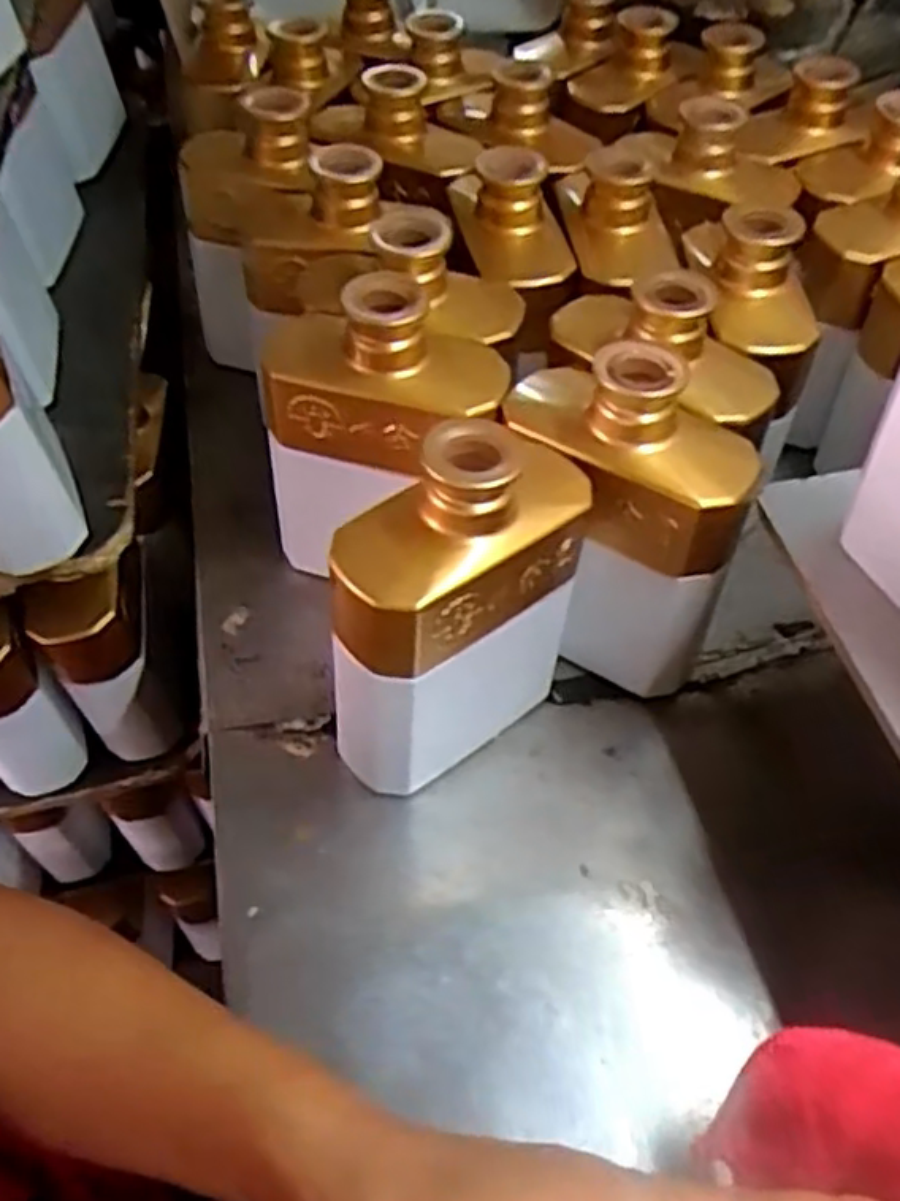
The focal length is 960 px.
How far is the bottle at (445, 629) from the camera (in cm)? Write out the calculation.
Edges: (482, 418), (398, 795)
Actual span ≈ 16.5 cm
Apparent span = √((482 - 398)² + (795 - 418)²) = 386 px
Depth = focal length · actual span / apparent span = 960 · 16.5 / 386 = 41.0 cm
